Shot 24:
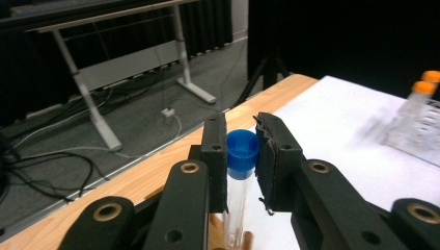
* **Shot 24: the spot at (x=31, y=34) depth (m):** 1.5
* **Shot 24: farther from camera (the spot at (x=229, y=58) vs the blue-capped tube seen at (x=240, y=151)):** spot at (x=229, y=58)
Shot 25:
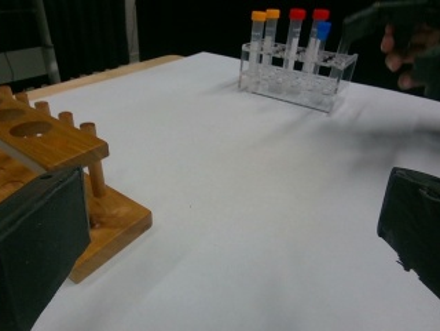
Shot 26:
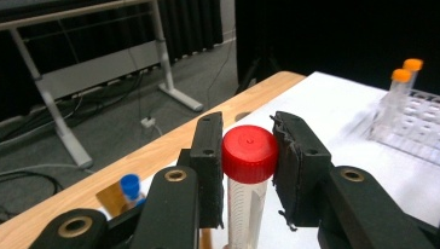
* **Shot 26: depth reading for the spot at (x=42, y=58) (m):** 1.6
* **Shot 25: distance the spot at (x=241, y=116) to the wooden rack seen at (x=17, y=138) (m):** 0.3
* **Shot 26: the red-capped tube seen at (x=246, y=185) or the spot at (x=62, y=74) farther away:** spot at (x=62, y=74)
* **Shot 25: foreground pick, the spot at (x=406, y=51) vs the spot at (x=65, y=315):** spot at (x=65, y=315)
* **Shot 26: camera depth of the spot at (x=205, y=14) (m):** 2.4
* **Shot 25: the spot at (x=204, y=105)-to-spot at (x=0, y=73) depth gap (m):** 1.0
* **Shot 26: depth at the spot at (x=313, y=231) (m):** 0.3
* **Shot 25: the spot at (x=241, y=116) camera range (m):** 0.4
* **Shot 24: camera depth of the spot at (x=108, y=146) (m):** 1.4
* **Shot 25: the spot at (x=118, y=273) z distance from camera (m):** 0.2
